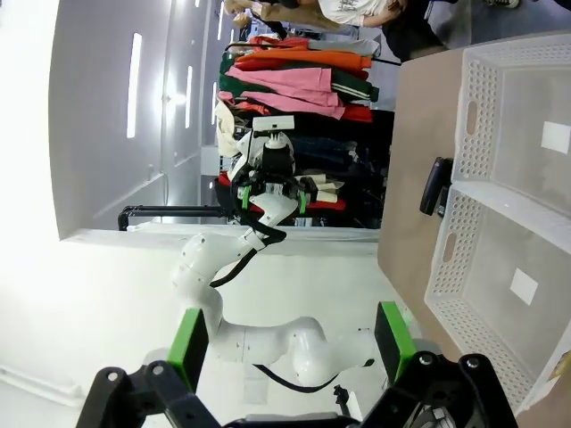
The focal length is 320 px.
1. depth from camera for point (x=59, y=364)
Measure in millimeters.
Its depth is about 2131 mm.
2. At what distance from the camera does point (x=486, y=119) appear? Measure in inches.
16.3 in from the camera.
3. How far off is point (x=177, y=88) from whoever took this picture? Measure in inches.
Somewhere near 163.6 in.
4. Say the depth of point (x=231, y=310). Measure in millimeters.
2022 mm from the camera.
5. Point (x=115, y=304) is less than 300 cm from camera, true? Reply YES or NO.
YES.
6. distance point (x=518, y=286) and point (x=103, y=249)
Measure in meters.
Estimated: 2.091 m.
